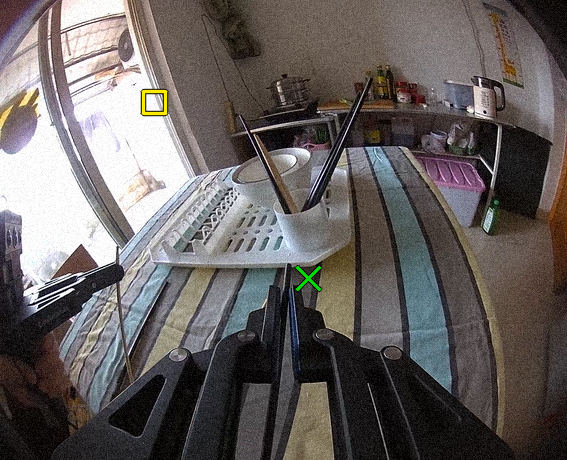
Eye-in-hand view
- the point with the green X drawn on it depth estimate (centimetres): 27
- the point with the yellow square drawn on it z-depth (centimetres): 99
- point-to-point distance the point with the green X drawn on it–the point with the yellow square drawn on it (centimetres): 141
